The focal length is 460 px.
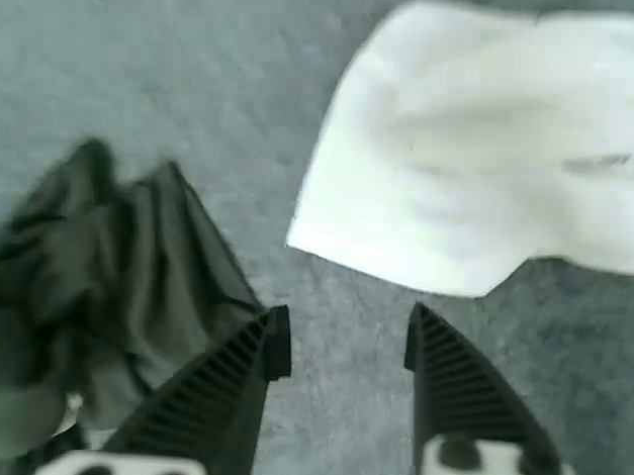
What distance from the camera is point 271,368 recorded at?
0.12m

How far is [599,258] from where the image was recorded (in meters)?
0.20

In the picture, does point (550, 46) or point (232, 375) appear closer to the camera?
point (232, 375)

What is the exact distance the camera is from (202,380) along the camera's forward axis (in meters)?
0.10

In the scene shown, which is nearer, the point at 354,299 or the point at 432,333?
the point at 432,333

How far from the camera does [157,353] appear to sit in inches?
8.19

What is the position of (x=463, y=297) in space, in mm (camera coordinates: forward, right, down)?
(219, 69, 28)

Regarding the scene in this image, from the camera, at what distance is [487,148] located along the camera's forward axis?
195 mm

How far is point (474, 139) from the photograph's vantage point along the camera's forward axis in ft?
0.64

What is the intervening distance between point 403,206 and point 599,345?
0.12 meters

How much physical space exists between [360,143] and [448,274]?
70 mm

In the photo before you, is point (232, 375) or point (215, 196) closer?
point (232, 375)

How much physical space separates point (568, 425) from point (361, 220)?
15.5 centimetres

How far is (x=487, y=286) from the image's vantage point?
0.688 ft

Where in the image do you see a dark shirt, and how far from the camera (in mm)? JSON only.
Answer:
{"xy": [107, 271], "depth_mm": 207}

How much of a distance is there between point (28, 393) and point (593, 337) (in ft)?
0.81

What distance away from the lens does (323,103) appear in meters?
0.20

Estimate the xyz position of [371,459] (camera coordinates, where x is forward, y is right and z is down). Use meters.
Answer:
(0.250, 0.029, 0.120)
